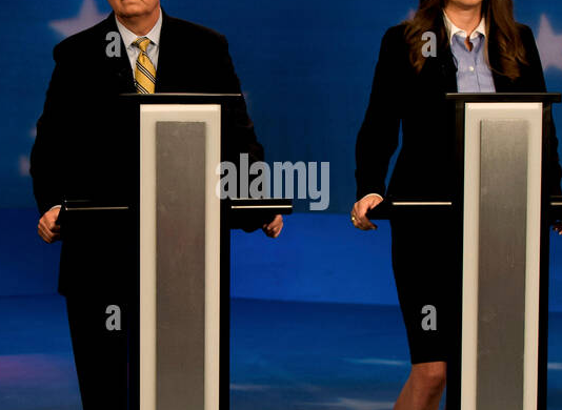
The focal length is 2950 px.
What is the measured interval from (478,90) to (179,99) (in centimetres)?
107

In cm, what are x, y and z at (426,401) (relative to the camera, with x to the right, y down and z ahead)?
(36, 48, 728)

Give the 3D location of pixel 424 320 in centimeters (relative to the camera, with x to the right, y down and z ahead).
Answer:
(35, 28, 717)

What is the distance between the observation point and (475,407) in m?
6.55

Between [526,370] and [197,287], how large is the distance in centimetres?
77

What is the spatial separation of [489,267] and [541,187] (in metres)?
0.21

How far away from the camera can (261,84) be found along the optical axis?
1491cm

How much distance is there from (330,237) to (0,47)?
6.45 ft

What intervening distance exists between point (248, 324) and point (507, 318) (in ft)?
25.7

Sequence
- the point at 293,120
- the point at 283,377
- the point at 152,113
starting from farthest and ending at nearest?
the point at 293,120, the point at 283,377, the point at 152,113

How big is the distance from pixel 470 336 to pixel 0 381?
18.1ft

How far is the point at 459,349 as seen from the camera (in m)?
6.51

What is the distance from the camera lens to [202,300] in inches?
253

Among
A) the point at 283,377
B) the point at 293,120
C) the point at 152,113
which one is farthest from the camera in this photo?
the point at 293,120

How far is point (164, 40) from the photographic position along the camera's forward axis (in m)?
7.25

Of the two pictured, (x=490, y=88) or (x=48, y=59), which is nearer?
(x=490, y=88)

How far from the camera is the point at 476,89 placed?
7203 millimetres

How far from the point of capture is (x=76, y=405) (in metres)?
11.0

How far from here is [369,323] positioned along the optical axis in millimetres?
14325

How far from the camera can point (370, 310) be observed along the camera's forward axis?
1502cm

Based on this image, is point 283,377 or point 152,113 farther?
point 283,377

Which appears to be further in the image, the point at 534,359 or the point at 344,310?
the point at 344,310

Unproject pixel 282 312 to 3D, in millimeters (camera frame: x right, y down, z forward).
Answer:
(8, 544, 14902)
